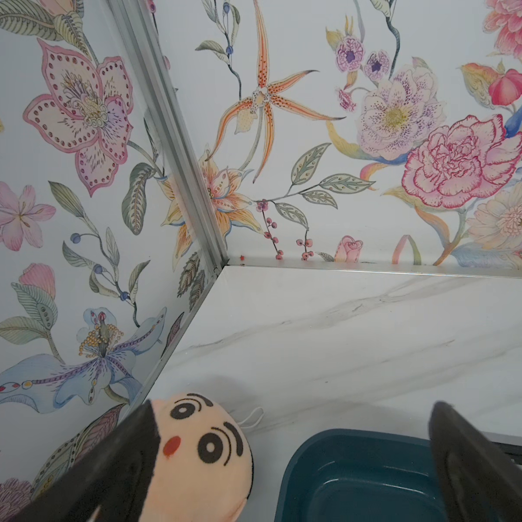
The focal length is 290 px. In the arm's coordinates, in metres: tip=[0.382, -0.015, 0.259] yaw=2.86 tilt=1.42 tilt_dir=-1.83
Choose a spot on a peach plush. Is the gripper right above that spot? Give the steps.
Peach plush: at (200, 484)
Where the gripper would land: below the image
Error right in the image ≈ -0.097 m
Error up in the image ≈ 0.046 m
Image right, in the arm's axes = (cos(yaw), sin(yaw)) = (cos(2.86), sin(2.86)) = (-0.961, 0.278)
Image up, in the arm's axes = (-sin(yaw), cos(yaw)) = (-0.278, -0.961)
Move = error right · image right + error up · image up = -0.097 · (-0.961, 0.278) + 0.046 · (-0.278, -0.961) = (0.080, -0.071) m
Goal = tip + move = (0.382, -0.015) + (0.080, -0.071) = (0.462, -0.086) m
Length of the move = √(0.080² + (-0.071)²) = 0.107 m
Lined up (within 0.02 m)? 0.107 ≥ 0.02, so no
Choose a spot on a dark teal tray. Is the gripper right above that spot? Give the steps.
Dark teal tray: at (354, 475)
Where the gripper would land: below the image
Error right in the image ≈ 0.031 m
Error up in the image ≈ 0.067 m
Image right, in the arm's axes = (cos(yaw), sin(yaw)) = (cos(2.86), sin(2.86)) = (-0.961, 0.278)
Image up, in the arm's axes = (-sin(yaw), cos(yaw)) = (-0.278, -0.961)
Move = error right · image right + error up · image up = 0.031 · (-0.961, 0.278) + 0.067 · (-0.278, -0.961) = (-0.048, -0.056) m
Goal = tip + move = (0.382, -0.015) + (-0.048, -0.056) = (0.334, -0.071) m
Length of the move = √((-0.048)² + (-0.056)²) = 0.074 m
Lined up (within 0.02 m)? 0.074 ≥ 0.02, so no
